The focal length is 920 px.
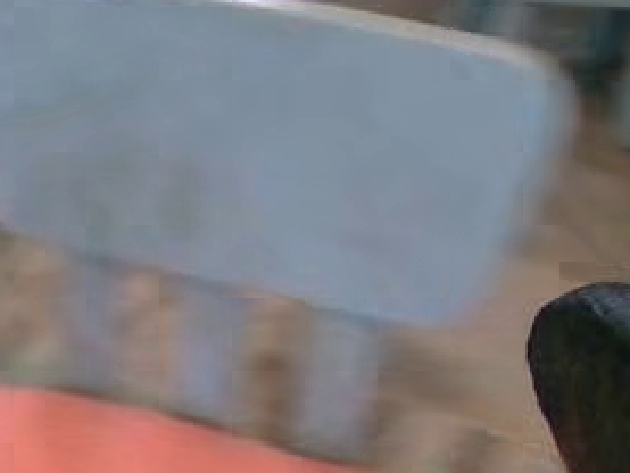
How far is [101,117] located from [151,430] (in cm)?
22.4

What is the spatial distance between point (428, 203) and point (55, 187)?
0.241 meters

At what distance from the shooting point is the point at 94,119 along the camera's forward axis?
576mm

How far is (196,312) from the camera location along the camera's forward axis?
64.3cm

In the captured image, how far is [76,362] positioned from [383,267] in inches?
9.76

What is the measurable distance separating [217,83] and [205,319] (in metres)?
0.178

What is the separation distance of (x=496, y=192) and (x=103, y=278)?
27.2 cm

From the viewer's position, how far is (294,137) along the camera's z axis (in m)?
0.561

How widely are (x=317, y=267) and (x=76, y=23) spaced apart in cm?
21.4

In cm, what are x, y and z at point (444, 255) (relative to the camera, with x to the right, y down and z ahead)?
(7.7, 1.2, 58.8)

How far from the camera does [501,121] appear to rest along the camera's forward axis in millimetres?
540

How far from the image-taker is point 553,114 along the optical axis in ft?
1.768

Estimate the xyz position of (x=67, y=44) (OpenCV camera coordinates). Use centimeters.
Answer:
(-15.1, -11.8, 55.3)

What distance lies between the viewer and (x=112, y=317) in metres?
0.666

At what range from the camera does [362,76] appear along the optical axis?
1.764 ft

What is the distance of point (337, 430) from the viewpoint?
2.190 feet

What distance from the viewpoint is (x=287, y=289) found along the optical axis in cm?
61.7

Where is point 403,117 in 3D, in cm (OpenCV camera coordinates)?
(4.9, -6.8, 54.7)
